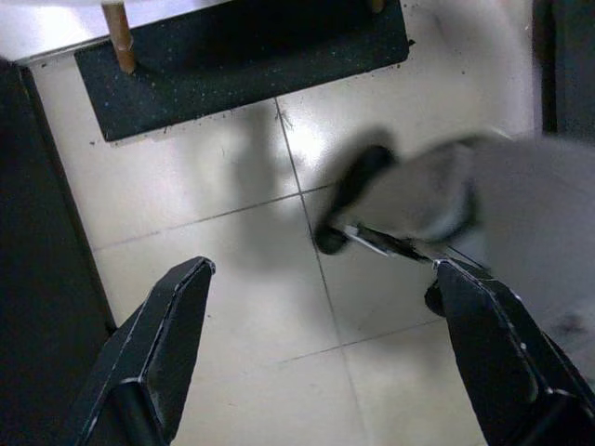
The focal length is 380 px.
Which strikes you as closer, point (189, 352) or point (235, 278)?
point (189, 352)

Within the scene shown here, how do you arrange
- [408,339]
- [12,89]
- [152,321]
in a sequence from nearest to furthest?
[152,321], [12,89], [408,339]

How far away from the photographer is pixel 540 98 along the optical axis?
23.90 inches

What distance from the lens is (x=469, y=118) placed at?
1.977 ft

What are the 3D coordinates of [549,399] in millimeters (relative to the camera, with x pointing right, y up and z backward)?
(44, -31, -66)

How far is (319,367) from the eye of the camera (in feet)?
2.255

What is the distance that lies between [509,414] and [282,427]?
0.722 metres

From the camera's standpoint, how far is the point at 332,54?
1.869 ft

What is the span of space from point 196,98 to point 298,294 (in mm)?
359

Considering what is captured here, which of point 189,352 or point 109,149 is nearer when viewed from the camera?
point 189,352

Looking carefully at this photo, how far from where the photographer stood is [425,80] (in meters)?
0.586

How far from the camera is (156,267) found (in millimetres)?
636

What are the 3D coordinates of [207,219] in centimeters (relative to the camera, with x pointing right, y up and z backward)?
(-15.4, 0.4, -62.6)

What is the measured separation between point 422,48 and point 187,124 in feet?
1.252

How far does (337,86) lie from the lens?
587 mm

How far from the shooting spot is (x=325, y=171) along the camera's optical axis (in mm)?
613

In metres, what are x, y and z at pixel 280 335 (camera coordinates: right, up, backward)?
(-0.036, -0.202, -0.672)

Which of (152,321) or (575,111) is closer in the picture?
(152,321)

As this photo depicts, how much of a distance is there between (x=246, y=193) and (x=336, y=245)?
174 millimetres

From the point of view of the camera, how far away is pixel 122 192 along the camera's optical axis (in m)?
0.613

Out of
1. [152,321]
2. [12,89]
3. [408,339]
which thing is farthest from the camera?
[408,339]

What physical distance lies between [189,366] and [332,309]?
1.950 ft

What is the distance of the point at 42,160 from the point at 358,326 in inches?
22.87
